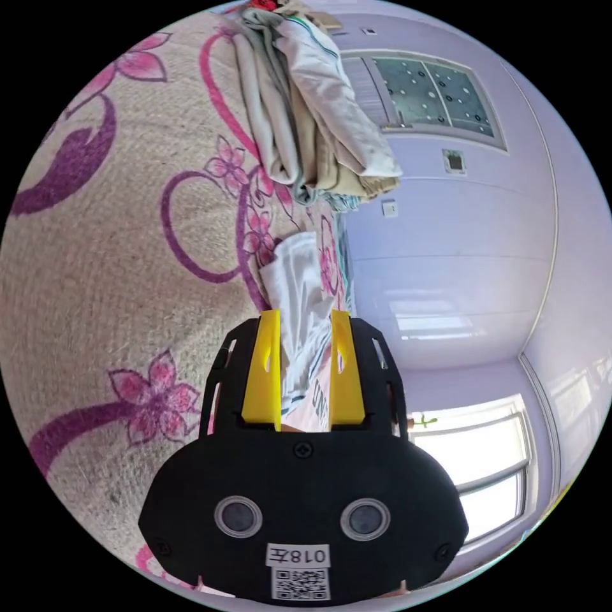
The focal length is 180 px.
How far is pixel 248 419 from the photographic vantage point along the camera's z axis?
61 mm

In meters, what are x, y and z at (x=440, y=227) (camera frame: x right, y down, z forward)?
(1.103, -0.693, 1.147)

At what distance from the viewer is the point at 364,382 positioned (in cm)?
7.4

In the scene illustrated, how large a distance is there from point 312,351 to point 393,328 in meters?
1.651

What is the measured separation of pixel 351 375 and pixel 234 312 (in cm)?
13.9

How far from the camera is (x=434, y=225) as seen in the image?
3.785 feet

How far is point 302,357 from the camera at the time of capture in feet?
1.137

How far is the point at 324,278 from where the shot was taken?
52.3 cm

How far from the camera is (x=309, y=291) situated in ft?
1.272

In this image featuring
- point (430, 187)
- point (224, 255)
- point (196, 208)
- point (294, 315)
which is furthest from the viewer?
point (430, 187)

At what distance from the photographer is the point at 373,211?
49.01 inches

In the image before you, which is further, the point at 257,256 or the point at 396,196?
the point at 396,196

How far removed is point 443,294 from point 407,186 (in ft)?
3.404

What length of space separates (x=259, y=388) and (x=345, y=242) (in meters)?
1.295

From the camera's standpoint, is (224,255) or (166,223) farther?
(224,255)

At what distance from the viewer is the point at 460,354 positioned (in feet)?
5.685

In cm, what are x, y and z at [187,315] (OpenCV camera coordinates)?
(-9.1, 0.3, 11.9)

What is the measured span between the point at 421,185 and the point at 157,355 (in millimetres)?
1684

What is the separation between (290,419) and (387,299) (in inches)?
63.30

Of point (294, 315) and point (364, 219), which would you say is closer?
point (294, 315)

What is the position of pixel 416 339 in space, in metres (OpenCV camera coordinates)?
(1.230, 0.313, 1.796)

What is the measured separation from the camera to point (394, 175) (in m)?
0.201

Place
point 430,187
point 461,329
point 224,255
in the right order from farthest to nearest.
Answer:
point 461,329 > point 430,187 > point 224,255
